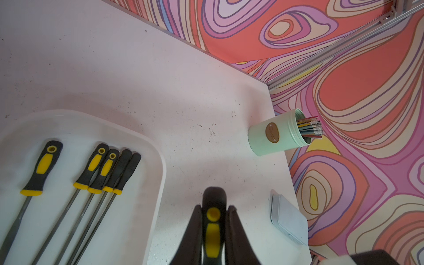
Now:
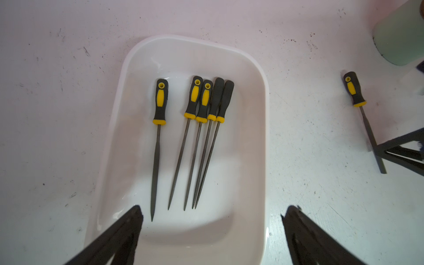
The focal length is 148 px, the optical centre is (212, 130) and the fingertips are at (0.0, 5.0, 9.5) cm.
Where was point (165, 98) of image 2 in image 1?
[51, 163]
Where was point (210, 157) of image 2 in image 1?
[93, 234]
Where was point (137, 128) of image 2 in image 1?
out of view
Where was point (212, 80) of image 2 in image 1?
[120, 150]
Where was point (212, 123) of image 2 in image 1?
[106, 194]
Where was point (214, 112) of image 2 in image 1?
[111, 184]
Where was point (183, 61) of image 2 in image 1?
[89, 130]
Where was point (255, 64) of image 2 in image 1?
[159, 152]
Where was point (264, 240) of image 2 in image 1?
out of view
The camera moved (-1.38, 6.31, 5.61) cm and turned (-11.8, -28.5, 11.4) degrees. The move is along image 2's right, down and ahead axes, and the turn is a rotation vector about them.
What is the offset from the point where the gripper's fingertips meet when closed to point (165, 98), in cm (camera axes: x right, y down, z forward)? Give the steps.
Same point in image 1: (51, 163)
Lens distortion: small, but non-square pixels can throw off triangulation
Estimated depth ≈ 20.9 cm
Right of the camera ≈ -6.7 cm
Down from the camera ≈ -4.3 cm
Offset = (right, down, depth) − fingertips = (-6.7, -4.3, 20.9) − (0.0, 5.0, 9.5) = (-6.7, -9.3, 11.4) cm
Between the fingers? no
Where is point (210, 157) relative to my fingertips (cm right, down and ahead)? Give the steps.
Same point in image 1: (93, 234)
Lens distortion: small, but non-square pixels can throw off triangulation
Estimated depth ≈ 21.2 cm
Right of the camera ≈ -0.4 cm
Down from the camera ≈ 3.6 cm
Offset = (right, down, depth) − fingertips = (-0.4, 3.6, 21.2) − (0.0, 5.0, 9.5) = (-0.4, -1.4, 11.7) cm
Between the fingers? no
